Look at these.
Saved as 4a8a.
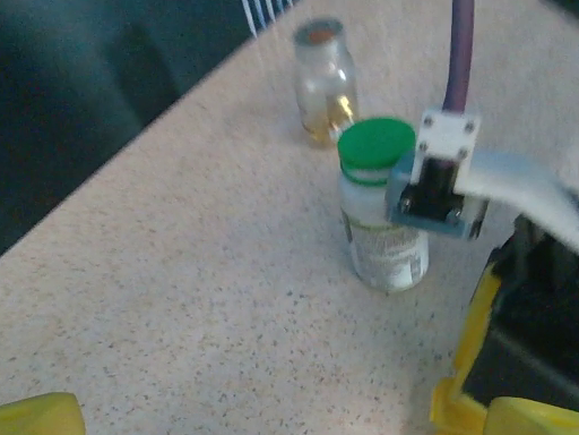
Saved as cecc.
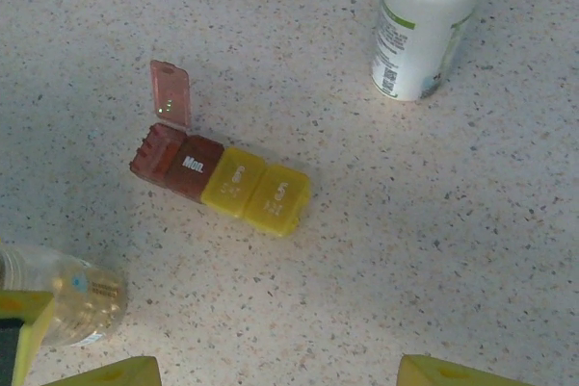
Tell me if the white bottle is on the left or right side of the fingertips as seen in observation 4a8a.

right

